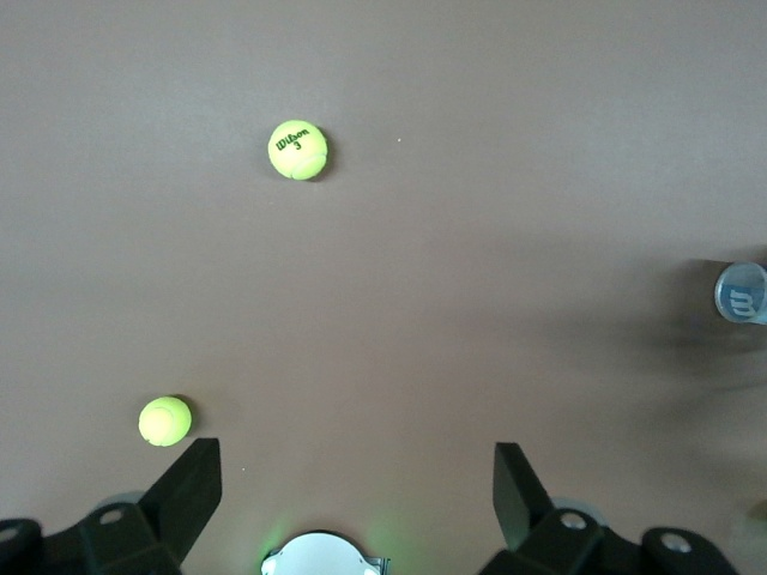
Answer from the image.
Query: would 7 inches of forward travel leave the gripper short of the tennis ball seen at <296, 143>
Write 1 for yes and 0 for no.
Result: 1
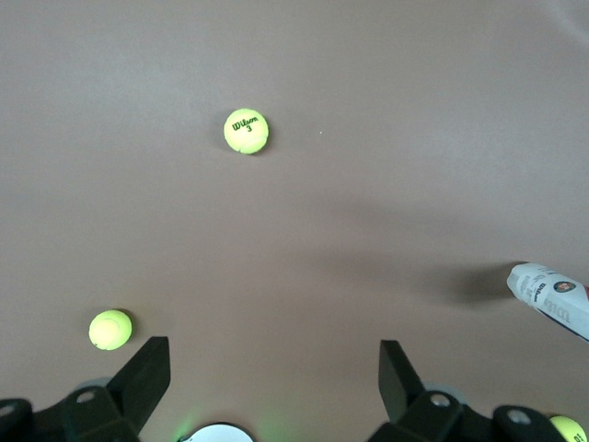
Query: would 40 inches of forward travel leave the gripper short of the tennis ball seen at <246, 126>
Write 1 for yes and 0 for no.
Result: 0
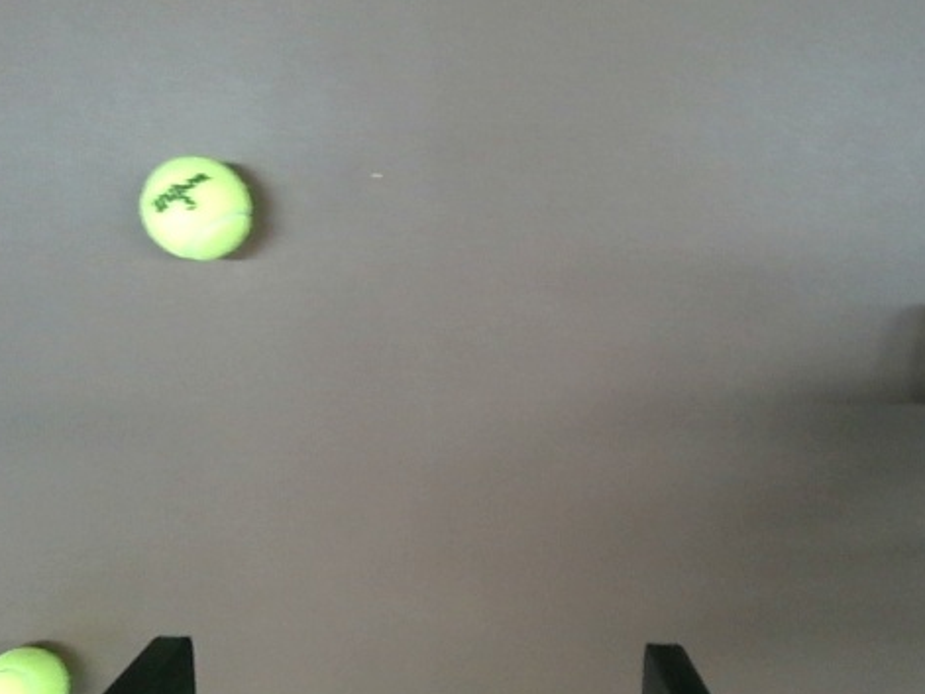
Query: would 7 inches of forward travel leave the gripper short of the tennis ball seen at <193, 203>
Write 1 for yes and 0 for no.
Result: 1
